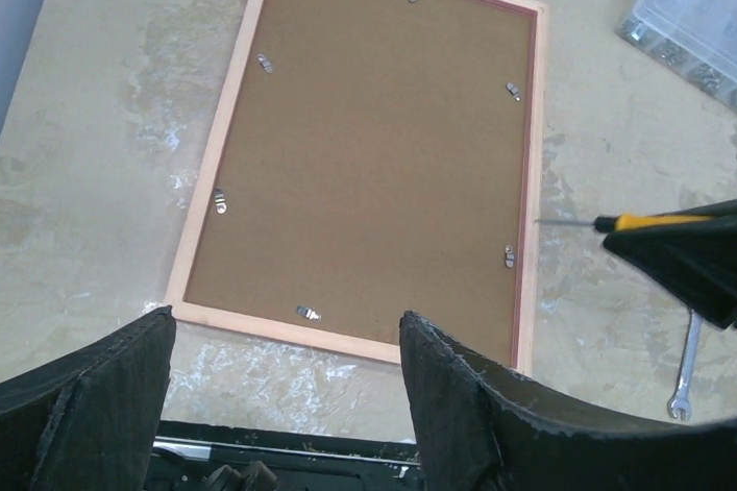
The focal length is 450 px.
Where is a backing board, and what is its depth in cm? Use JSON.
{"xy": [371, 165], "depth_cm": 44.7}
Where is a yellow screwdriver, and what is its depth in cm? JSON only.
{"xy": [608, 224], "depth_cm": 30.4}
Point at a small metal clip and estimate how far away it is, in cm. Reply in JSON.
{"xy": [303, 311], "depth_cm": 40.1}
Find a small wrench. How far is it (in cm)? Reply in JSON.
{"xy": [678, 404], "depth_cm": 43.6}
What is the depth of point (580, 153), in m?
0.496
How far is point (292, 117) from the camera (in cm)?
44.9
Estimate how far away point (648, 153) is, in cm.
51.0
